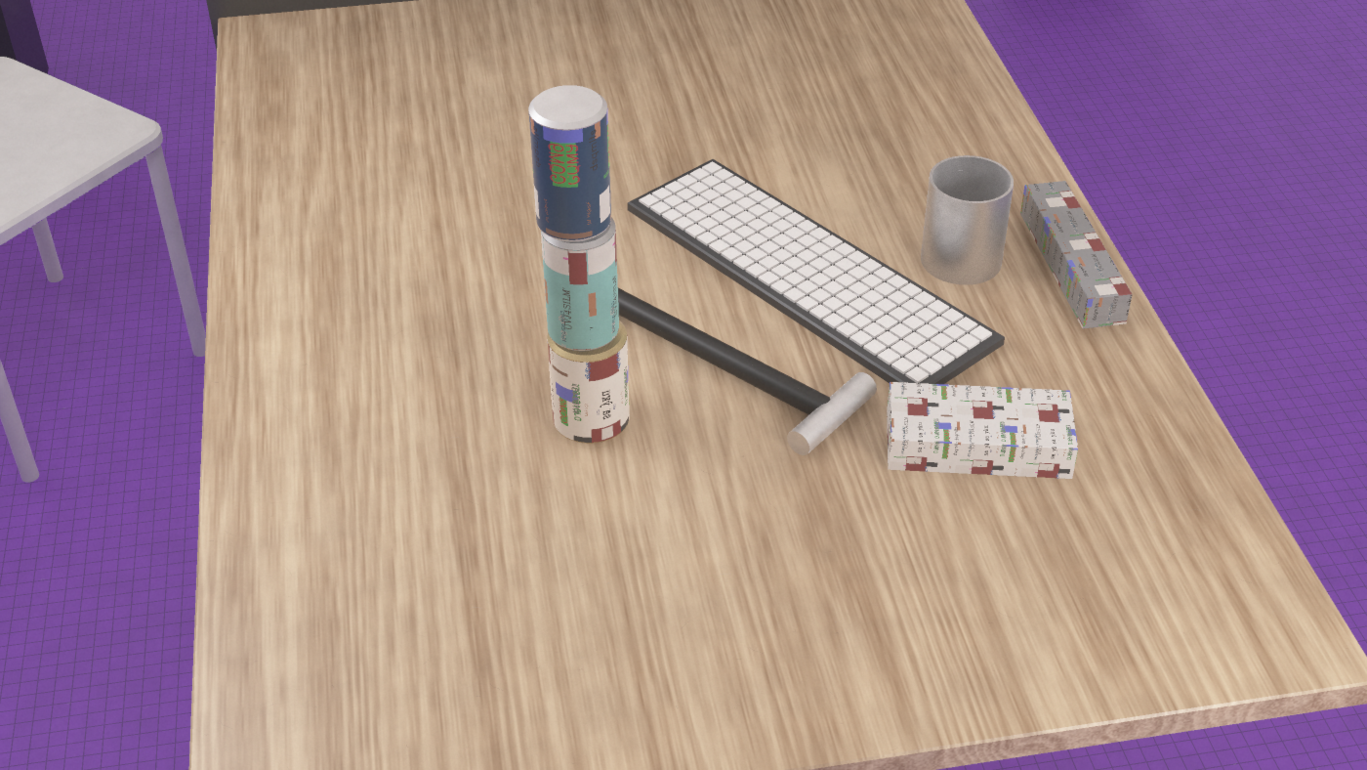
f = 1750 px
- the can seen at (590, 390) depth (from camera) (m): 1.62
- the box seen at (980, 430) long side (m): 0.17
